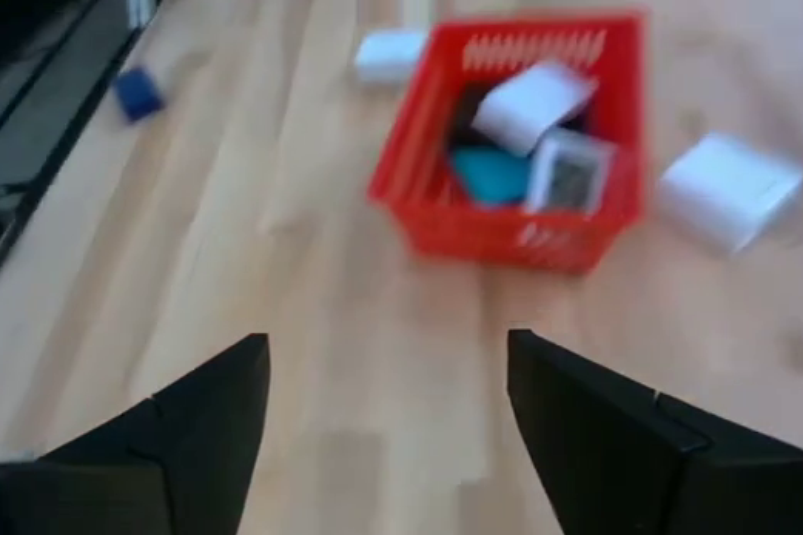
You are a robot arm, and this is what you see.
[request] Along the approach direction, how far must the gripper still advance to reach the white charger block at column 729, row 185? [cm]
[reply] 13.0 cm
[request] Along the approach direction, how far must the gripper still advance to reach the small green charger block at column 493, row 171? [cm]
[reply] 17.6 cm
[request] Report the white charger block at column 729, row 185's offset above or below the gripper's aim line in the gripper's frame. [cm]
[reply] up 1.3 cm
